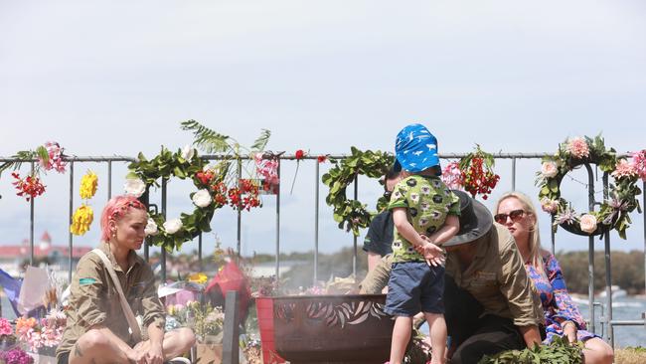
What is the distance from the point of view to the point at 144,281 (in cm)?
773

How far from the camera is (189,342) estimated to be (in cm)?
770

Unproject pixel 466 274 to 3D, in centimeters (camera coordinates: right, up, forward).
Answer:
(62, -40, 708)

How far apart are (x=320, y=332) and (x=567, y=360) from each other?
3.41 feet

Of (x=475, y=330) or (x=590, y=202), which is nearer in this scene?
(x=475, y=330)

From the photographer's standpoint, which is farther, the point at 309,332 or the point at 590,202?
the point at 590,202

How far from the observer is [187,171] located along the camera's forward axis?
10647 mm

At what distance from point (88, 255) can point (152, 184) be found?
3164 mm

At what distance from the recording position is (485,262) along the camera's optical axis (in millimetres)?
6952

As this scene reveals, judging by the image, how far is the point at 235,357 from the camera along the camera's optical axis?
22.2ft

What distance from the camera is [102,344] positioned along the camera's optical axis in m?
7.13

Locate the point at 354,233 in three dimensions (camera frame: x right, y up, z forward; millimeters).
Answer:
(197, -323, 10421)

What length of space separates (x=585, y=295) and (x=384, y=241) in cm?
347

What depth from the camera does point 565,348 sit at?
6.97 m

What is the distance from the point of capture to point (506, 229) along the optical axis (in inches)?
280

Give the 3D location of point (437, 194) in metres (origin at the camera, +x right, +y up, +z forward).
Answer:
(0.48, -0.05, 6.88)

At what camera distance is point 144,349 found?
290 inches

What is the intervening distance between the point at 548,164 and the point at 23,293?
3.42 meters

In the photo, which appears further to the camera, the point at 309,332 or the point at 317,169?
the point at 317,169

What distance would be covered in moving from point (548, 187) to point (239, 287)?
234cm

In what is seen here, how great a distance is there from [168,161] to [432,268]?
412 centimetres
